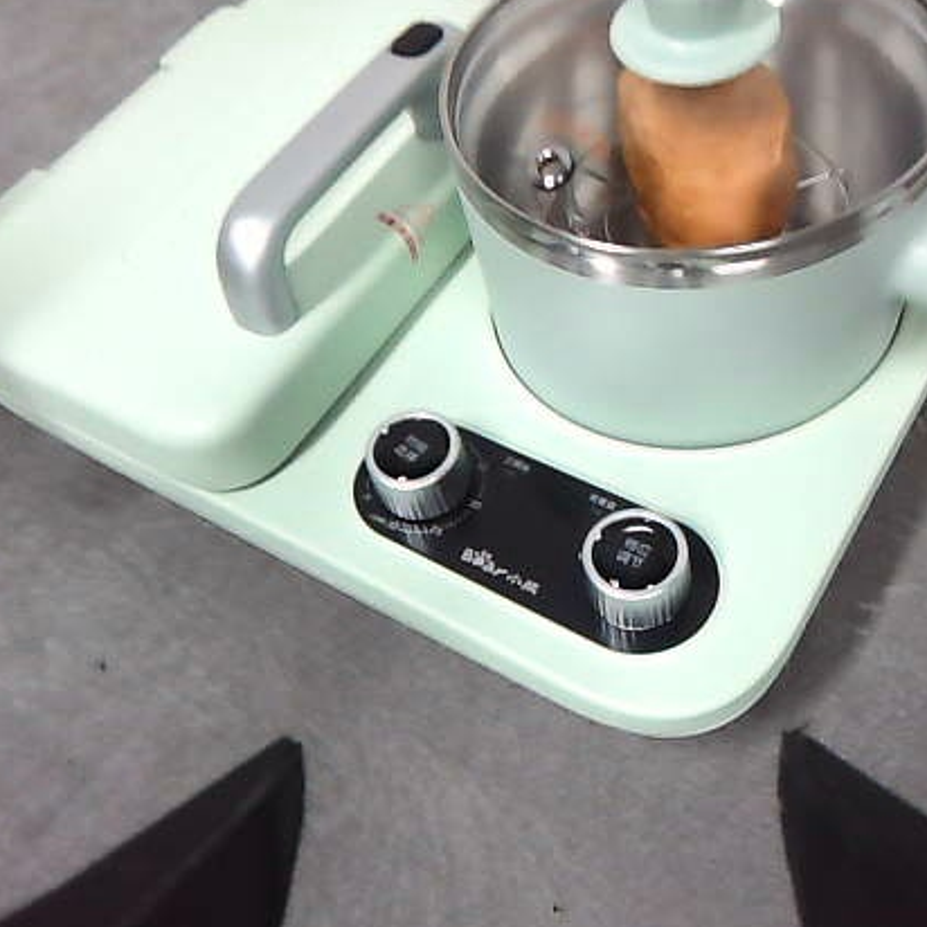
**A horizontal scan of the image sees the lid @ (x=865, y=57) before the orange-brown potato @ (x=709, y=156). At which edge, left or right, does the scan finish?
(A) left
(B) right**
(A)

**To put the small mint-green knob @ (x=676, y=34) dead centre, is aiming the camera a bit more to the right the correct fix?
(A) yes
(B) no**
(A)

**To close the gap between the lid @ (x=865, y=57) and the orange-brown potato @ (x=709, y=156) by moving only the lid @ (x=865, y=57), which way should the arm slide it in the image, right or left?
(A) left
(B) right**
(A)

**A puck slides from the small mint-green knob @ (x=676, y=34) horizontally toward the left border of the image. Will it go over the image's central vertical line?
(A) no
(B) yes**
(B)

